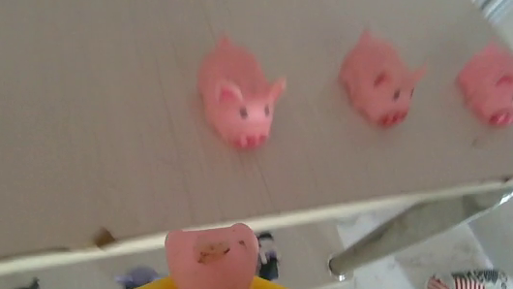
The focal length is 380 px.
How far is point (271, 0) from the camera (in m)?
0.24
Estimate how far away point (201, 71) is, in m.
0.17
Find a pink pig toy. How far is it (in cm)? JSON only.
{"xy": [239, 98], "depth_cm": 15.5}
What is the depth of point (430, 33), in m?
0.26
